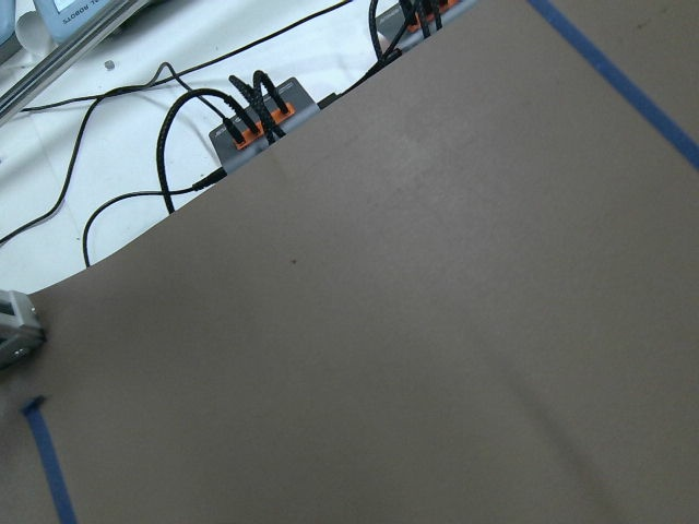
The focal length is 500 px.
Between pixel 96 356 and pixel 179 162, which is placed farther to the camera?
pixel 179 162

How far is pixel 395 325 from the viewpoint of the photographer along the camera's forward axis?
0.919ft

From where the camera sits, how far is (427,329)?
276 mm

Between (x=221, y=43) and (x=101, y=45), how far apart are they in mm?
147

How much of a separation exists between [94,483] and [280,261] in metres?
0.166

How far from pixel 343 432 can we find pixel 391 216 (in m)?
0.125

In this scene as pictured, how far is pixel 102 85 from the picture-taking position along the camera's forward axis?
20.63 inches

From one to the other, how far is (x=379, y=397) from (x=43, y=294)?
0.762 feet

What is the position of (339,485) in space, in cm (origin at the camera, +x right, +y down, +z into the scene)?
(-0.6, 11.6, 26.1)

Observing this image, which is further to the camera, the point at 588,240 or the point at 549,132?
the point at 549,132

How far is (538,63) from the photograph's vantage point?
1.011 feet

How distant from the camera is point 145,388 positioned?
11.85 inches

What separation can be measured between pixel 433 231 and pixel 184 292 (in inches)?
6.19

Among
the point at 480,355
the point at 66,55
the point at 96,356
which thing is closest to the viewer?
the point at 480,355

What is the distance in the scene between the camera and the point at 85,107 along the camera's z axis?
0.520m

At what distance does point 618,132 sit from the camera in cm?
28.5

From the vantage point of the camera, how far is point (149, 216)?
1.490 ft

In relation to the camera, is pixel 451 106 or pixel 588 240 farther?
pixel 451 106

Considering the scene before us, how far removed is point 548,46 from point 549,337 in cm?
18.0

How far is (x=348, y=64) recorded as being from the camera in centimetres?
45.4

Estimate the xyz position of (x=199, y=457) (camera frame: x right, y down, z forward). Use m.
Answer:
(-0.084, 0.110, 0.281)

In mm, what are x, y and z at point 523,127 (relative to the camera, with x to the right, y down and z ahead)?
(102, -79, 298)

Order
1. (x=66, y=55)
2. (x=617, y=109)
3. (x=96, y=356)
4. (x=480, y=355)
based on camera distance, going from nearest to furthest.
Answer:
(x=480, y=355) < (x=617, y=109) < (x=96, y=356) < (x=66, y=55)
